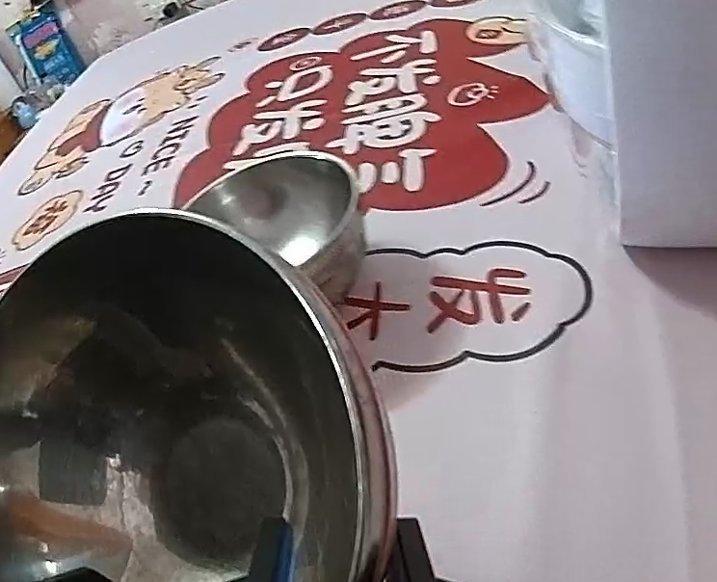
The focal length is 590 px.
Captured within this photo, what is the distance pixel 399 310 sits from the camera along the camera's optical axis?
288mm

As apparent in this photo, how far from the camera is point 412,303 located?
288 mm

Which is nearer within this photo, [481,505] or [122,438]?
[122,438]

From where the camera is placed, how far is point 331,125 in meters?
0.442

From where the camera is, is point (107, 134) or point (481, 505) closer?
point (481, 505)

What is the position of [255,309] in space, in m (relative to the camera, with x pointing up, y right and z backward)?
(-0.004, -0.025, -0.141)

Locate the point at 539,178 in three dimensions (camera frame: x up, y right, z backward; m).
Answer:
(0.067, 0.103, -0.325)

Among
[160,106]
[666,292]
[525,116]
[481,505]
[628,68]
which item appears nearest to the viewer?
[628,68]

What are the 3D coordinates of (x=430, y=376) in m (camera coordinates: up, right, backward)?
(-0.037, 0.031, -0.254)

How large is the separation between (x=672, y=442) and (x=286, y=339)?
155mm

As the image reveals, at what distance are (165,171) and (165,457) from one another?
0.383 meters

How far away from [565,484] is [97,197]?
0.474m

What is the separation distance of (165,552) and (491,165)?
0.930 feet

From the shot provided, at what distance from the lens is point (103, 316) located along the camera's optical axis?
150 millimetres

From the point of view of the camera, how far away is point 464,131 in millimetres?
380

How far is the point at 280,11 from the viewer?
2.390 feet

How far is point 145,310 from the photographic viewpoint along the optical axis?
15.1cm

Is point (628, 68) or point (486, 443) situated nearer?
point (628, 68)

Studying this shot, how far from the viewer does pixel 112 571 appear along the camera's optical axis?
14.1cm

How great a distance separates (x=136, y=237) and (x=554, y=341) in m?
0.180

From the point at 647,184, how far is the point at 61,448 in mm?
229

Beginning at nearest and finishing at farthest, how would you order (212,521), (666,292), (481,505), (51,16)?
1. (212,521)
2. (481,505)
3. (666,292)
4. (51,16)

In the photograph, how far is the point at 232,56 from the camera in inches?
25.79
